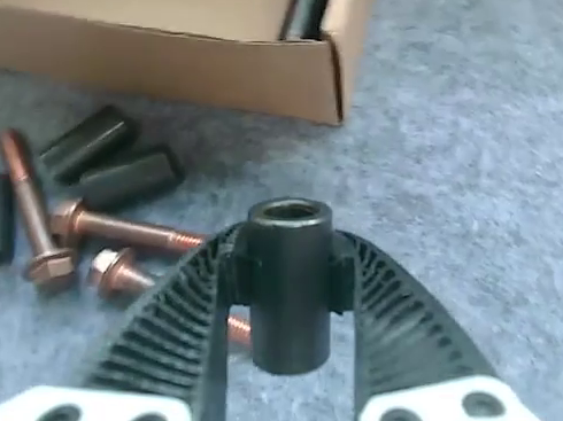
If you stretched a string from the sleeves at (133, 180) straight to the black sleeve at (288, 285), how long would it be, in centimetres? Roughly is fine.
Approximately 12 cm.
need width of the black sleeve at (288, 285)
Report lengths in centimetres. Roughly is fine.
Approximately 2 cm.
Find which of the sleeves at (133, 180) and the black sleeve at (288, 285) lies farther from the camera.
The sleeves.
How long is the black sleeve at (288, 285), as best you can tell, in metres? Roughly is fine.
Approximately 0.04 m.
